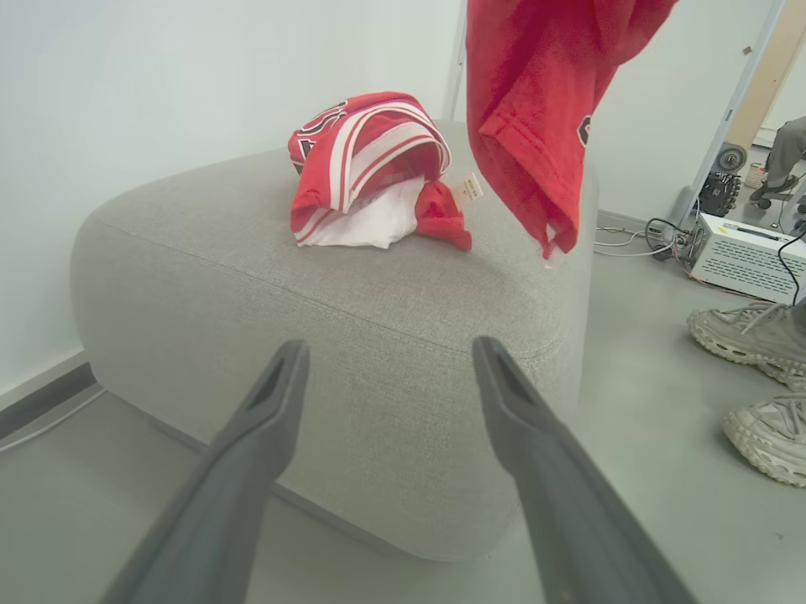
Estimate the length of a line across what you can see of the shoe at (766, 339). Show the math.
Real span ~ 13.7 cm
Opposite edges: (755, 365), (782, 304)
Span in the image = sqrt((782 - 755)**2 + (365 - 304)**2) = 67 px
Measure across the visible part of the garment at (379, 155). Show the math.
Real span ~ 13.8 cm
Opposite edges: (379, 93), (379, 246)
Span in the image = 246 - 93 = 153 px
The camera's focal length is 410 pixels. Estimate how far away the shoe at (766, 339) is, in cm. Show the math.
Distance from the camera = focal length * real span / span in the image = 410 * 13.7 / 67 = 83.8 cm
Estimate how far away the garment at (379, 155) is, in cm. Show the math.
Distance from the camera = focal length * real span / span in the image = 410 * 13.8 / 153 = 37.0 cm
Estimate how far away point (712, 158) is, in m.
1.178
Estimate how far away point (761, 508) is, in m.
0.573
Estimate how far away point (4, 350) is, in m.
0.513
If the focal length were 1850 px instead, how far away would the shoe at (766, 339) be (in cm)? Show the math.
Distance from the camera = focal length * real span / span in the image = 1850 * 13.7 / 67 = 378.3 cm
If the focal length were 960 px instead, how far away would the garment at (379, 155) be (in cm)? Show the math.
Distance from the camera = focal length * real span / span in the image = 960 * 13.8 / 153 = 86.6 cm
